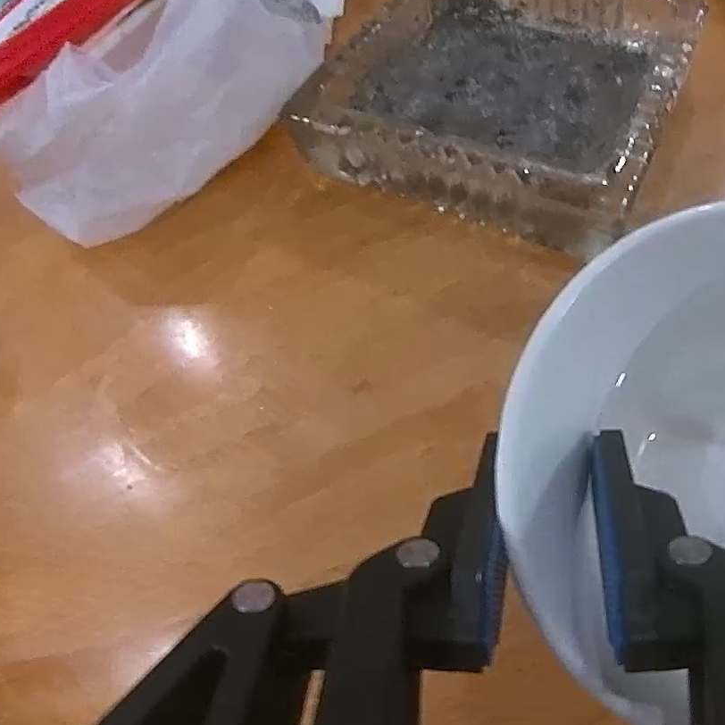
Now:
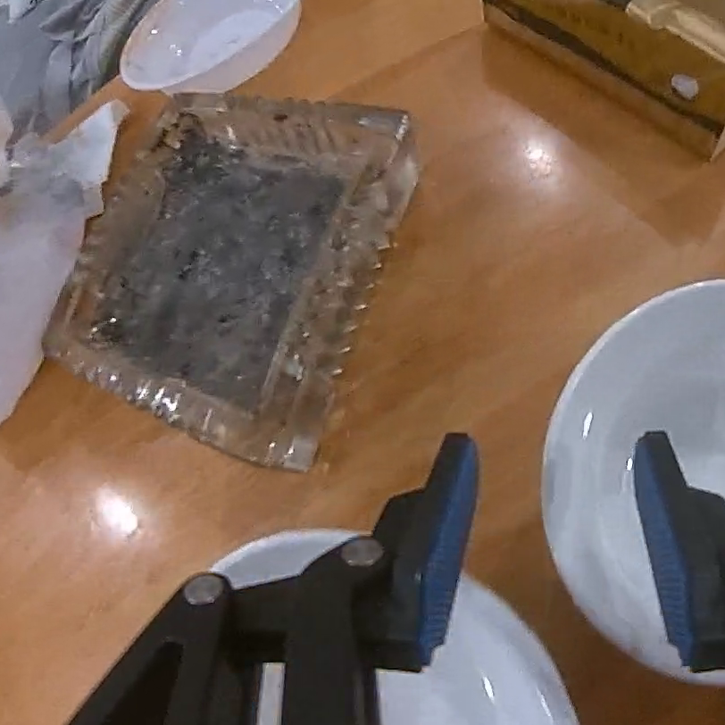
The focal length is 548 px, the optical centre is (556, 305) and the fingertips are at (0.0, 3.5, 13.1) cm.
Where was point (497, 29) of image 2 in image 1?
out of view
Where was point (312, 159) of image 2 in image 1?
[596, 28]
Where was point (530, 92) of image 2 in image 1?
out of view
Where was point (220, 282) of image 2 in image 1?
[495, 106]
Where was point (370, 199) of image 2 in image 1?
[679, 56]
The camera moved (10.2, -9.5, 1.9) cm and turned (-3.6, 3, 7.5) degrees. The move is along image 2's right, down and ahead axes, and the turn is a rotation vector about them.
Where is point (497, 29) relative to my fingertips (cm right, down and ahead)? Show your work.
Match in image 1: out of view, so can't triangulate
Estimated depth ≈ 28.5 cm
Right of the camera ≈ -3.4 cm
Down from the camera ≈ -15.9 cm
Offset = (right, down, depth) - fingertips = (-3.4, -15.9, 28.5) - (0.0, 3.5, 13.1) = (-3.4, -19.4, 15.4) cm
Would closing now pinch that exact spot? no
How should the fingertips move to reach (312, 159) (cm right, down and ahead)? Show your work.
Match in image 1: (596, 28)
Lens distortion: too large to triangulate
Estimated depth ≈ 23.5 cm
Right of the camera ≈ -11.5 cm
Down from the camera ≈ -6.9 cm
Offset = (right, down, depth) - fingertips = (-11.5, -6.9, 23.5) - (0.0, 3.5, 13.1) = (-11.5, -10.4, 10.4) cm
Would closing now pinch that exact spot? no
